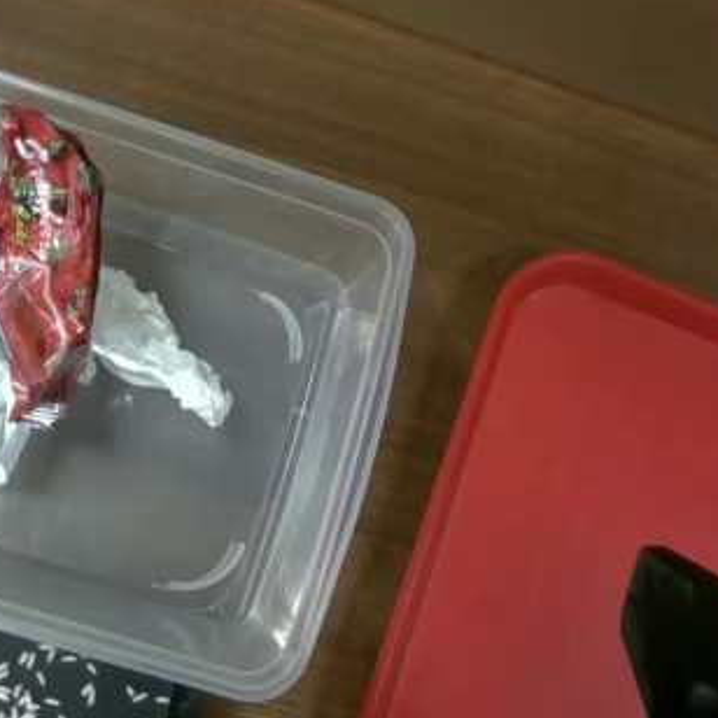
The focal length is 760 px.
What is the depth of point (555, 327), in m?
0.396
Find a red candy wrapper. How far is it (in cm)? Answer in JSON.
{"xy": [38, 245], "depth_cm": 31.3}
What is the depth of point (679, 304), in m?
0.398
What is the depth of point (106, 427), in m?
0.352
